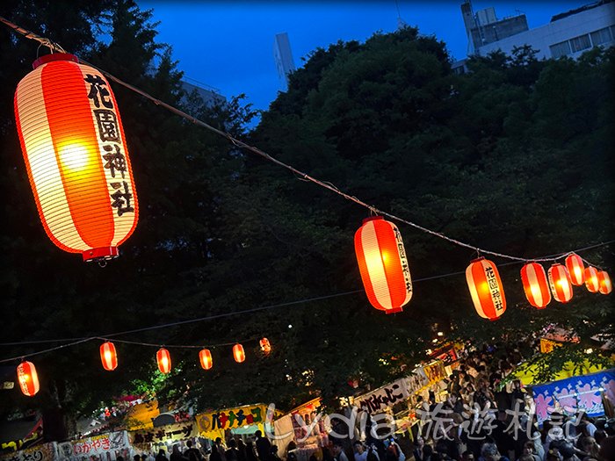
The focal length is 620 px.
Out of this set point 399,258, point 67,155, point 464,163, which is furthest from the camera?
point 464,163

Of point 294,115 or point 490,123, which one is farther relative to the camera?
point 490,123

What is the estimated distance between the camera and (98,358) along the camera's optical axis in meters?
16.5

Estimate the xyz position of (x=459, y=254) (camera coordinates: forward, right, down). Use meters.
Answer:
(16.94, 4.11, 0.64)

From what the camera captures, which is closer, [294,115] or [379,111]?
[294,115]

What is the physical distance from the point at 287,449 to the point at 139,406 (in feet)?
27.5

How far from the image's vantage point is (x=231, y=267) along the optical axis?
1605cm

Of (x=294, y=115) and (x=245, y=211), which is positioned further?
(x=294, y=115)

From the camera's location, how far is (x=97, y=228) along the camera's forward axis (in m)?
4.12

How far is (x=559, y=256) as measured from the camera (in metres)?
13.5

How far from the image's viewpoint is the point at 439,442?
11.8 m

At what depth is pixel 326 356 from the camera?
15.2m

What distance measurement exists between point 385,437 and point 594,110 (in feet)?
43.9

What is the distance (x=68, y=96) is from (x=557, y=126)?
19.9 m

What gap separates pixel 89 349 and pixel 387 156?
33.6 ft

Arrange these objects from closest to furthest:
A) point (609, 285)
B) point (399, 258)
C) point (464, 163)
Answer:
point (399, 258) → point (609, 285) → point (464, 163)

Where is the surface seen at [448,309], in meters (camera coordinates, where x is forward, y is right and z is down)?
(16.06, 3.62, 2.03)

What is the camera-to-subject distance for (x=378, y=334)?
15.5 meters

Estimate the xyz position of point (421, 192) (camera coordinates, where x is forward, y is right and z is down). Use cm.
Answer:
(1803, 328, -109)

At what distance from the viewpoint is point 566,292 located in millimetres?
12695

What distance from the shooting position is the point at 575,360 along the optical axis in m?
13.8

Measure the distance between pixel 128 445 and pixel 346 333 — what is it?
6860 mm

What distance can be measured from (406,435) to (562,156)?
8841 millimetres
